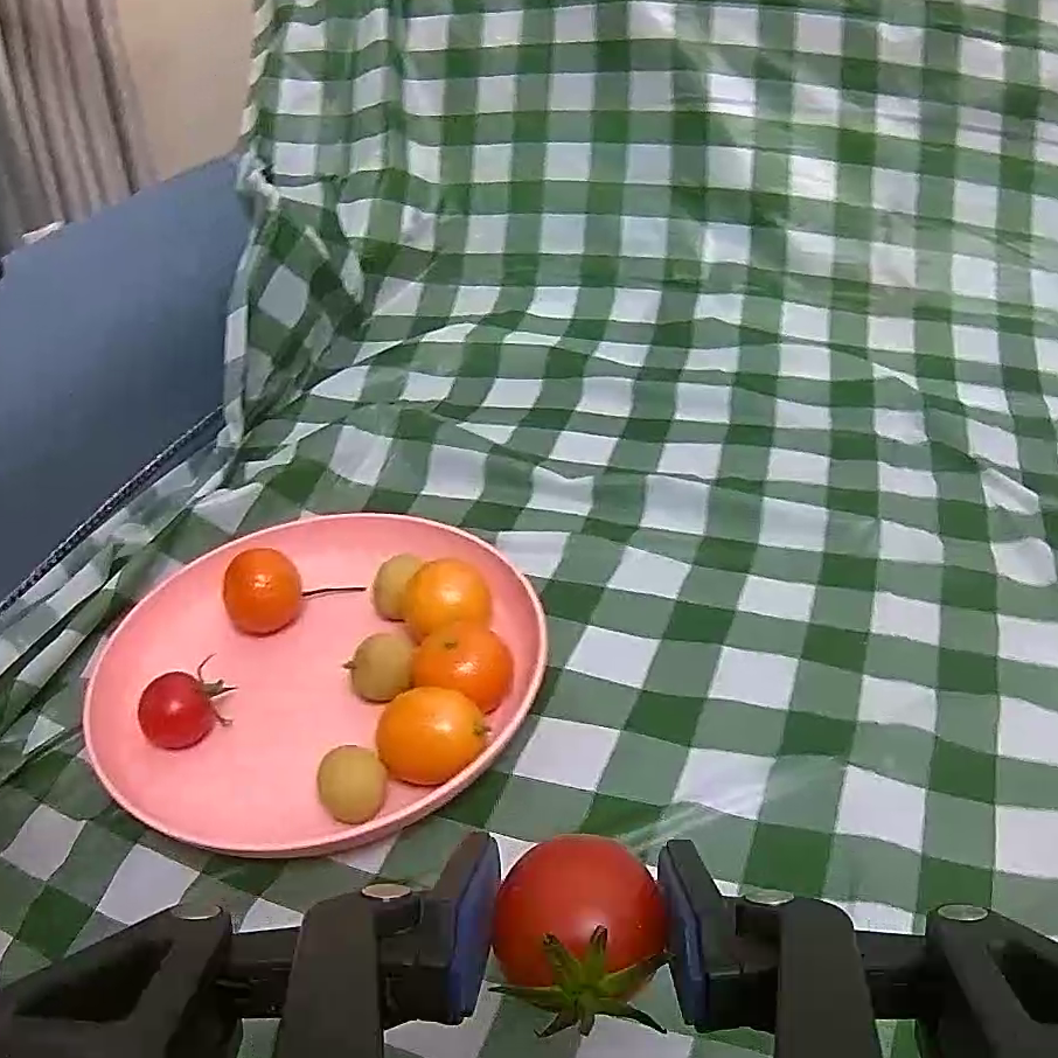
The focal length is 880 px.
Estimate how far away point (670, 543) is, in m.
0.434
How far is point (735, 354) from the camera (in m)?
0.558
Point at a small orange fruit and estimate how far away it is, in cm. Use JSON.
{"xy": [430, 732], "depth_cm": 30.4}
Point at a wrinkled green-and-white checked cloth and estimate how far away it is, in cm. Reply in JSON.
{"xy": [962, 331], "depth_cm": 54.8}
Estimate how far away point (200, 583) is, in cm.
39.4
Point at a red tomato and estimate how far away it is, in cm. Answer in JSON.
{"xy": [178, 716], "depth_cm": 32.8}
